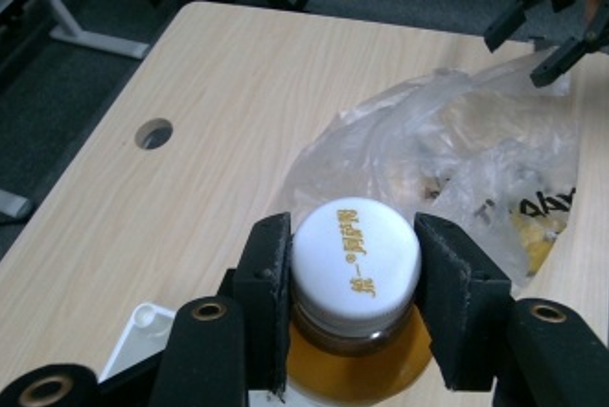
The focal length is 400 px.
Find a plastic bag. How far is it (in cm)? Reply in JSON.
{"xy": [455, 148], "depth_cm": 40.9}
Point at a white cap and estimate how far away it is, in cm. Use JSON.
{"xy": [354, 247], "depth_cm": 9.2}
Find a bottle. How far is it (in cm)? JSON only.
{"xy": [359, 356], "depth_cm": 9.4}
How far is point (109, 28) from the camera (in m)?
1.728
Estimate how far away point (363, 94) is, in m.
0.491
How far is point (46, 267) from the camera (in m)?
0.435
